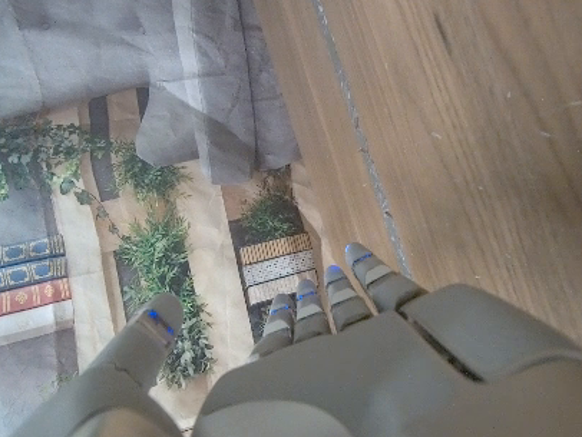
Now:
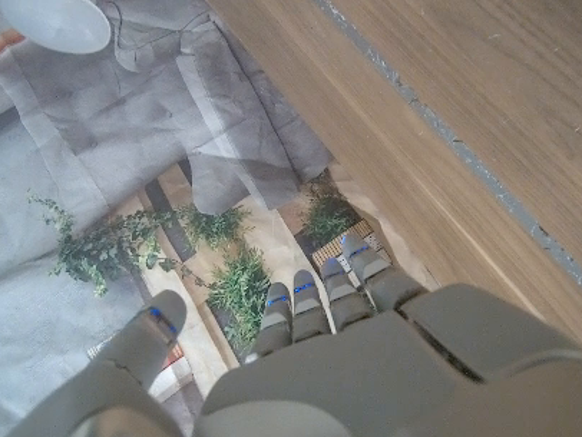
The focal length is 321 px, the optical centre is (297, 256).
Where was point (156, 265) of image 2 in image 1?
[71, 193]
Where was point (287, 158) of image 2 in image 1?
[254, 135]
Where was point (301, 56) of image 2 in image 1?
[290, 37]
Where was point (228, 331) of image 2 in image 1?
[127, 292]
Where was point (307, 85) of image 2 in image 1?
[291, 70]
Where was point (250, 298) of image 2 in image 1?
[161, 267]
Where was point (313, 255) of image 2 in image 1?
[241, 250]
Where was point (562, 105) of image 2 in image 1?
[472, 245]
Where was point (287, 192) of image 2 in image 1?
[238, 173]
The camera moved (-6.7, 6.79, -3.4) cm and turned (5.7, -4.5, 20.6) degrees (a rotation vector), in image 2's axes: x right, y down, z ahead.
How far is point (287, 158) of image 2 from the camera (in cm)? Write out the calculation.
Same point in image 1: (254, 135)
Lens distortion: small, but non-square pixels can throw off triangulation
Estimated depth ≈ 62.6 cm
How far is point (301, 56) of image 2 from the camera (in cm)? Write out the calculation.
Same point in image 1: (290, 37)
Lens distortion: small, but non-square pixels can throw off triangulation
Estimated depth ≈ 48.3 cm
